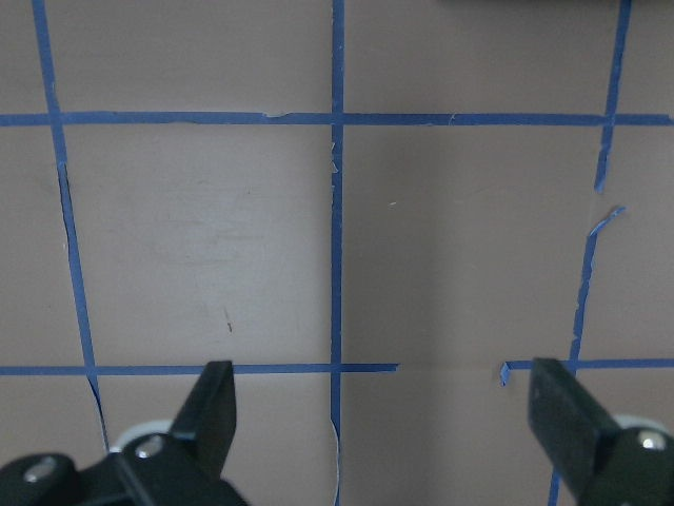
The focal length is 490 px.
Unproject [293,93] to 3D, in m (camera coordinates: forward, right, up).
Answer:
(0.416, -0.044, 0.133)

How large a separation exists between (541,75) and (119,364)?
46.9 cm

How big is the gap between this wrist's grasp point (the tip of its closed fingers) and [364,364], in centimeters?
33.5

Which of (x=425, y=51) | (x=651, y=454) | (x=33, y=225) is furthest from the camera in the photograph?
(x=33, y=225)

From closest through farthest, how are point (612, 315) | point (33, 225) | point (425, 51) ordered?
1. point (425, 51)
2. point (33, 225)
3. point (612, 315)

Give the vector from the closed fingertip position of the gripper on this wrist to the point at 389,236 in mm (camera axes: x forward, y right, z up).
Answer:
(293, 28, 52)

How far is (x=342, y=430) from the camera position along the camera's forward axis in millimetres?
506

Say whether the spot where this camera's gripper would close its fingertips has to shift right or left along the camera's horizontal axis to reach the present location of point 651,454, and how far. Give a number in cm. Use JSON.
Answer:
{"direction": "right", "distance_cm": 4.7}

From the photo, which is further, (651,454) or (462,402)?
(462,402)

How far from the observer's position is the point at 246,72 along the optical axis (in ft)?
1.345

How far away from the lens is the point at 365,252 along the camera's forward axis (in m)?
0.455

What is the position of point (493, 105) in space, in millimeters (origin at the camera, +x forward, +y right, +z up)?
(424, 127, 125)

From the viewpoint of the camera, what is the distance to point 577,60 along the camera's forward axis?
1.363 ft

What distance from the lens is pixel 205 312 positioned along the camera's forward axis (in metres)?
0.466

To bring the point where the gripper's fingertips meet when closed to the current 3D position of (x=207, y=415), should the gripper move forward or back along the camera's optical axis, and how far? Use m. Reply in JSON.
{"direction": "back", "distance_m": 0.043}

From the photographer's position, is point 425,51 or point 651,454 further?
point 425,51

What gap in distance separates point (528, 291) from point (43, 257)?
0.450m

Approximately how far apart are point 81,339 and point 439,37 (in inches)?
16.75

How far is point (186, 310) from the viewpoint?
18.28 inches

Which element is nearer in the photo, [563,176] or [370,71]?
[370,71]

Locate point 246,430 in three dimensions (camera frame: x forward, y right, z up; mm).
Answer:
(502, -101, -183)

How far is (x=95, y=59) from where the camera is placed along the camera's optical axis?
40.3 centimetres

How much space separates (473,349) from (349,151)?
0.228m

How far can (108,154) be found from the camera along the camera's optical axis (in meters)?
0.424

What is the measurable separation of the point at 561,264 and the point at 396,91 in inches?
8.78

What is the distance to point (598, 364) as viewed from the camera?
49.4cm
